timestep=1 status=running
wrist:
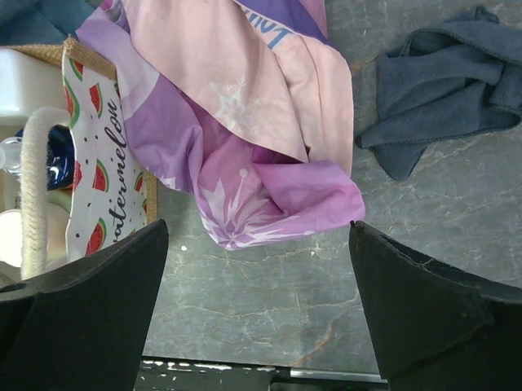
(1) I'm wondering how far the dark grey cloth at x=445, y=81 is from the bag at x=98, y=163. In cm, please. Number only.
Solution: 35.2
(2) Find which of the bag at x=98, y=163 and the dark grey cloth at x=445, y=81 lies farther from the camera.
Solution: dark grey cloth
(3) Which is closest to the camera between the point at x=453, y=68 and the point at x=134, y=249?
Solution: point at x=134, y=249
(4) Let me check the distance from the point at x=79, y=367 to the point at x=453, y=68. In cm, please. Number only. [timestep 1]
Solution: 38.4
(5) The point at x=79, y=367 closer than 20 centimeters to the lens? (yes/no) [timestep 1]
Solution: yes
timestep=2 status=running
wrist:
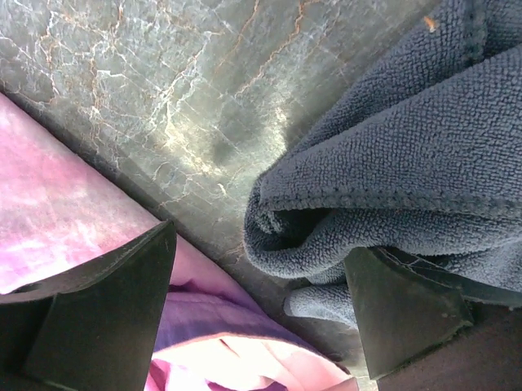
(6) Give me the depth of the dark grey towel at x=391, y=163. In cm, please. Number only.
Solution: 9.4
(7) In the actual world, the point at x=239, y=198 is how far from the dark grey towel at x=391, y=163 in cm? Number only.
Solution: 8.8
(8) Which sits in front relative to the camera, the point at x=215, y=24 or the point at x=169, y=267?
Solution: point at x=215, y=24
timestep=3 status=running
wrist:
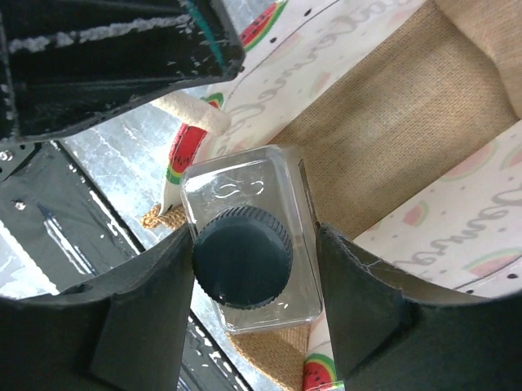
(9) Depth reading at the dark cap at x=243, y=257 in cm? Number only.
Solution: 10.9
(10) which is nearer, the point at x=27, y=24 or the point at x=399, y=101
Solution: point at x=27, y=24
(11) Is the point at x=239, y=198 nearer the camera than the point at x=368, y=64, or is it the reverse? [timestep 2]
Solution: point at x=368, y=64
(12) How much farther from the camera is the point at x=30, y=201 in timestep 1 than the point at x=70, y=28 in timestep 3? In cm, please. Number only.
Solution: 7.6
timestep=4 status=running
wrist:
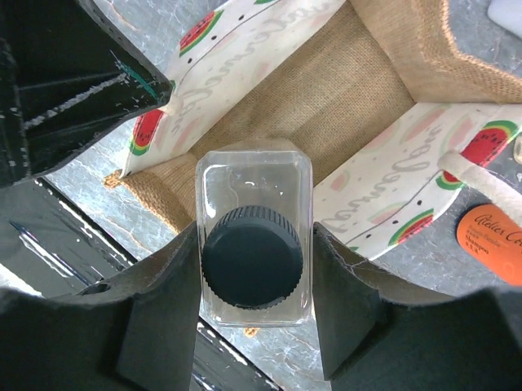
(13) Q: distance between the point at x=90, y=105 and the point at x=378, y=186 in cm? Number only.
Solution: 20.8
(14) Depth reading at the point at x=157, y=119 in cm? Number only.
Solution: 18.5
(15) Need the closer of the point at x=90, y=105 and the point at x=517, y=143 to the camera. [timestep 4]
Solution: point at x=90, y=105
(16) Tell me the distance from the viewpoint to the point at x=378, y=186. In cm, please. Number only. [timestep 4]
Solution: 25.3
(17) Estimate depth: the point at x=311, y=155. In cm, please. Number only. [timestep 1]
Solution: 33.6
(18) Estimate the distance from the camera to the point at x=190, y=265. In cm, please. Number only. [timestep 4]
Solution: 10.5
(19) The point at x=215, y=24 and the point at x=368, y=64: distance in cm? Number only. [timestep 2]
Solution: 5.5
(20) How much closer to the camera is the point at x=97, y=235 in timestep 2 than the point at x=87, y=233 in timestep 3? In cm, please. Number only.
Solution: 16.6
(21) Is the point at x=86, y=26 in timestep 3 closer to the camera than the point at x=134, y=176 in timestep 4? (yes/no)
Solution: yes
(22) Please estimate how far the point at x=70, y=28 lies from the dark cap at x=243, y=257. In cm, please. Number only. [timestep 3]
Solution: 7.8
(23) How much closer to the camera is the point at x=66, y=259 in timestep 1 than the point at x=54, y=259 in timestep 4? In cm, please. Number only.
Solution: 11.7
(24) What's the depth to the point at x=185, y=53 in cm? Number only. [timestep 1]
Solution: 34.1
